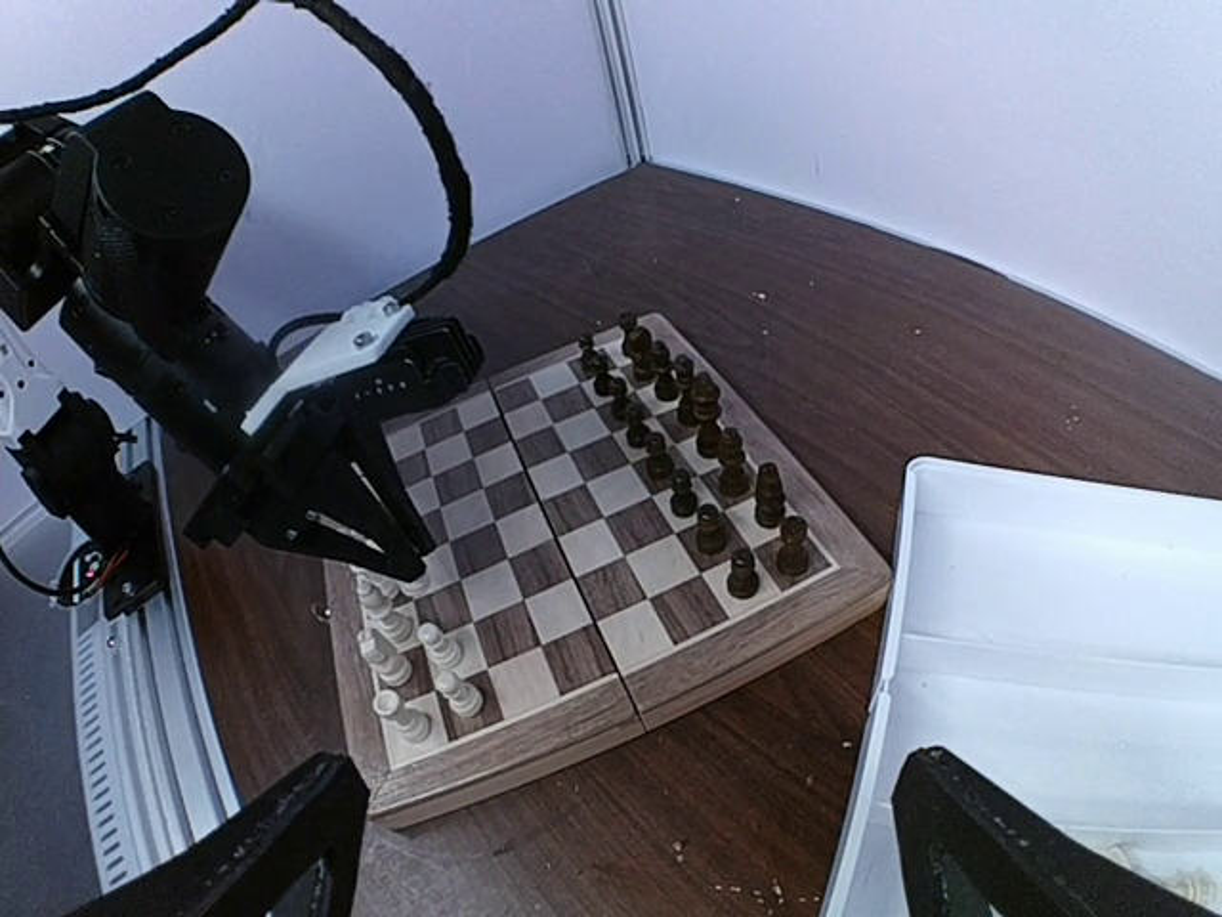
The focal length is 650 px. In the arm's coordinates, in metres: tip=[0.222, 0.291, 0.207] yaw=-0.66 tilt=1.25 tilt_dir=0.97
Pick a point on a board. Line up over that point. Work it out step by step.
Board: pixel (579, 597)
Spot straight below the gripper: below the picture
Gap right in the picture ≈ -0.057 m
Gap up in the picture ≈ 0.161 m
Picture right, in the arm's axes = (cos(yaw), sin(yaw)) = (cos(-0.66), sin(-0.66)) = (0.790, -0.613)
Picture up, in the arm's axes = (-sin(yaw), cos(yaw)) = (0.613, 0.790)
Move = gap right · picture right + gap up · picture up = -0.057 · (0.790, -0.613) + 0.161 · (0.613, 0.790) = (0.054, 0.162) m
Target = tip + move = (0.222, 0.291) + (0.054, 0.162) = (0.276, 0.453) m
Length of the move = √(0.054² + 0.162²) = 0.171 m
Lined up already (within 0.02 m)? 0.171 ≥ 0.02, so no
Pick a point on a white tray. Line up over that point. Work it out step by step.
White tray: pixel (1054, 639)
Spot straight below the gripper: below the picture
Gap right in the picture ≈ 0.186 m
Gap up in the picture ≈ 0.105 m
Picture right, in the arm's axes = (cos(yaw), sin(yaw)) = (cos(-0.66), sin(-0.66)) = (0.790, -0.613)
Picture up, in the arm's axes = (-sin(yaw), cos(yaw)) = (0.613, 0.790)
Move = gap right · picture right + gap up · picture up = 0.186 · (0.790, -0.613) + 0.105 · (0.613, 0.790) = (0.211, -0.031) m
Target = tip + move = (0.222, 0.291) + (0.211, -0.031) = (0.433, 0.260) m
Length of the move = √(0.211² + (-0.031)²) = 0.213 m
Lined up already (within 0.02 m)? 0.213 ≥ 0.02, so no
